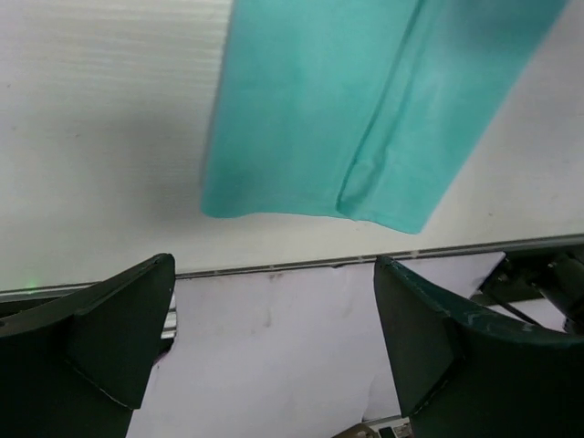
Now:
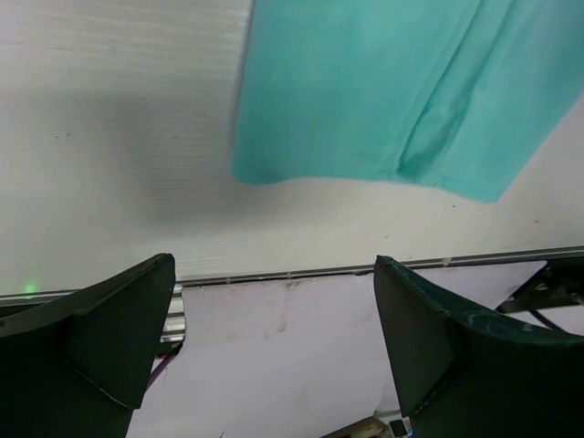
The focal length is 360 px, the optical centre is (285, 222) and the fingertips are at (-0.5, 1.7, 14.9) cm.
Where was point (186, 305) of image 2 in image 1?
[177, 299]
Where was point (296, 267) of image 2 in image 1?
[277, 261]
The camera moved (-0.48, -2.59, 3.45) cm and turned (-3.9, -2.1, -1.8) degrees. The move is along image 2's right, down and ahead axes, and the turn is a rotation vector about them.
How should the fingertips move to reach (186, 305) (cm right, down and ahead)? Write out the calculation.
In image 1: (177, 299)
Lens distortion: small
With the camera's turn undone = (177, 299) rotated by (3.9, 2.1, 1.8) degrees = (190, 270)
Disparity in y = 270 − 305 = -35 px
Pixels from centre = 270 − 222 = 48 px
Depth = (focal length × move down − pixels from centre × move ahead) ÷ disparity = (360 × (-2.59) − 48 × 3.45) ÷ (-35) = (-932.4 − 165.6) ÷ (-35) = -1098 ÷ (-35) = 31.4 cm
Right of the camera = (x − centre x) × depth ÷ focal length = (186 − 285) × 31.4 ÷ 360 = -8.6 cm
Down from the camera = (y − centre y) × depth ÷ focal length = (305 − 222) × 31.4 ÷ 360 = 7.2 cm
Offset = (right, down, depth) − fingertips = (-8.6, 7.2, 31.4) − (-0.5, 1.7, 14.9) = (-8.1, 5.5, 16.5) cm
Would the fingertips close on that exact spot? no
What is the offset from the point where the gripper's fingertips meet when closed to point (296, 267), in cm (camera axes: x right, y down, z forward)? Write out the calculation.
In image 1: (277, 261)
Lens distortion: small
With the camera's turn undone = (277, 261) rotated by (3.9, 2.1, 1.8) degrees = (289, 236)
Disparity in y = 236 − 267 = -31 px
Pixels from centre = 236 − 222 = 14 px
Depth = (focal length × move down − pixels from centre × move ahead) ÷ disparity = (360 × (-2.59) − 14 × 3.45) ÷ (-31) = (-932.4 − 48.3) ÷ (-31) = -980.7 ÷ (-31) = 31.6 cm
Right of the camera = (x − centre x) × depth ÷ focal length = (296 − 285) × 31.6 ÷ 360 = 1.0 cm
Down from the camera = (y − centre y) × depth ÷ focal length = (267 − 222) × 31.6 ÷ 360 = 4.0 cm
Offset = (right, down, depth) − fingertips = (1.0, 4.0, 31.6) − (-0.5, 1.7, 14.9) = (1.5, 2.3, 16.7) cm
Would the fingertips close on that exact spot? no
